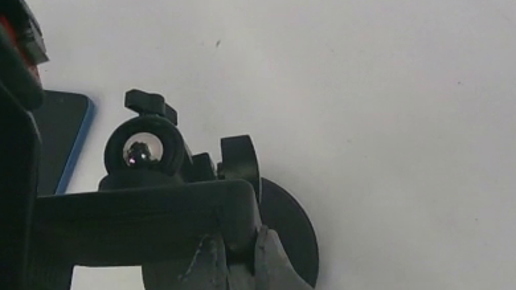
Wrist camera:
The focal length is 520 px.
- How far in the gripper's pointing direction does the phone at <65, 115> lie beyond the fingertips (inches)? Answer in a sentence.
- Projected onto the approach axis, the distance from the fingertips to the phone at <65, 115> comes to 8.5 inches.
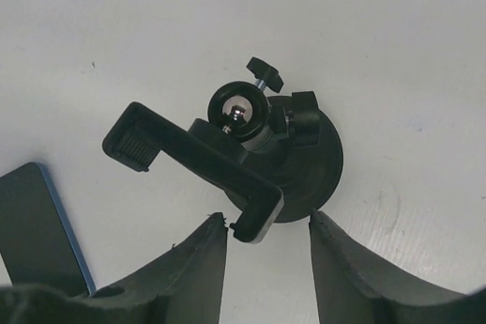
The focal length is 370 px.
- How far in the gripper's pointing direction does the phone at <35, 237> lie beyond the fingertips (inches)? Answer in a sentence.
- Projected onto the approach axis, the distance from the fingertips to the phone at <35, 237> comes to 3.6 inches.
